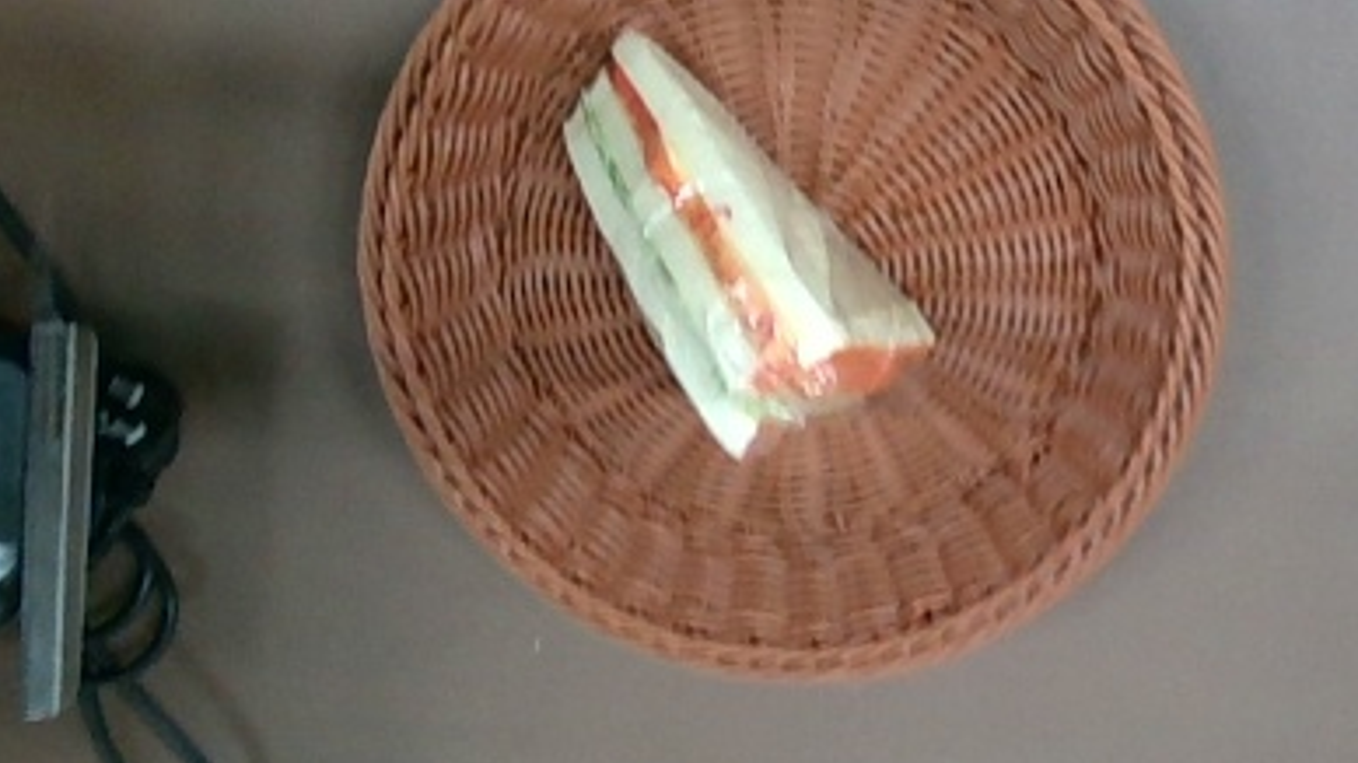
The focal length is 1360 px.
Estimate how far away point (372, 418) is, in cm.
54.0
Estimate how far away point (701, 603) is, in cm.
52.0
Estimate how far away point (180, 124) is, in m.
0.503
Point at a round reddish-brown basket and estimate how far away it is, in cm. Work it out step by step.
Pixel: (929, 54)
Opposite edges: (362, 255), (1226, 255)
Span in the image = 1226 − 362 = 864 px
Physical span ≈ 29.0 cm
Depth = focal length × physical span ÷ span in the image = 1360 × 29.0 ÷ 864 = 45.6 cm
